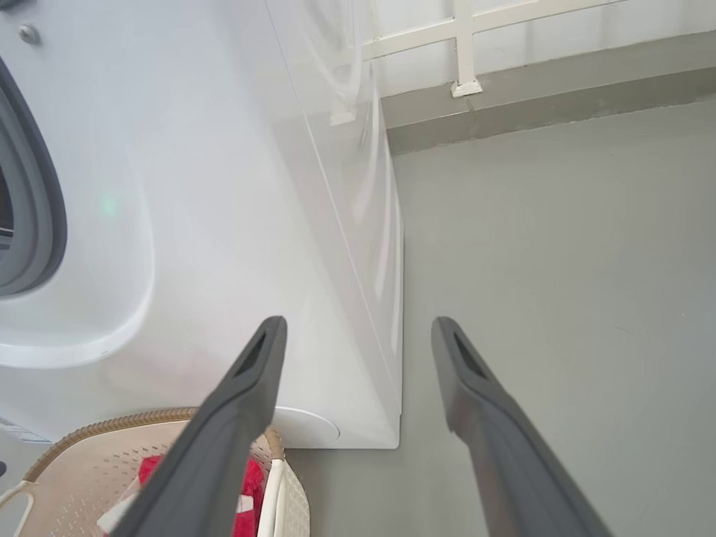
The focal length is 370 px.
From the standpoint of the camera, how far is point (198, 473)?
0.058m

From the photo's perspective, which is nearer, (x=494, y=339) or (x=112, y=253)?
(x=112, y=253)

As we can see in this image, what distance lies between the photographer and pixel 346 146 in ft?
0.906

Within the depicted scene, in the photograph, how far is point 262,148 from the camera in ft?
0.530

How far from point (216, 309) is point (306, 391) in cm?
11.5

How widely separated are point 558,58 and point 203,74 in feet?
3.490

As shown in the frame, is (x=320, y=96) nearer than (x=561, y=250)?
Yes

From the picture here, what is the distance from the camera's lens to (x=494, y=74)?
0.949 meters

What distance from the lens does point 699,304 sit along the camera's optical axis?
0.437 m

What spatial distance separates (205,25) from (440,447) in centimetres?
41.2

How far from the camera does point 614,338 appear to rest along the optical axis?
436 millimetres

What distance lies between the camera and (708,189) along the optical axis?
0.568 meters

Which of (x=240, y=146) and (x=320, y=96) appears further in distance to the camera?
(x=320, y=96)

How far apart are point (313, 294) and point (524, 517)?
0.594ft

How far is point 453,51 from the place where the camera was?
88.6cm

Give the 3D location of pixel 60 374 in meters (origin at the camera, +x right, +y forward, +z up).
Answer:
(-0.280, 0.329, -0.099)

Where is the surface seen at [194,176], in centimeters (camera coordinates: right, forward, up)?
(-7.9, 17.4, 4.4)

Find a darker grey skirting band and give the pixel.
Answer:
[617, 81]
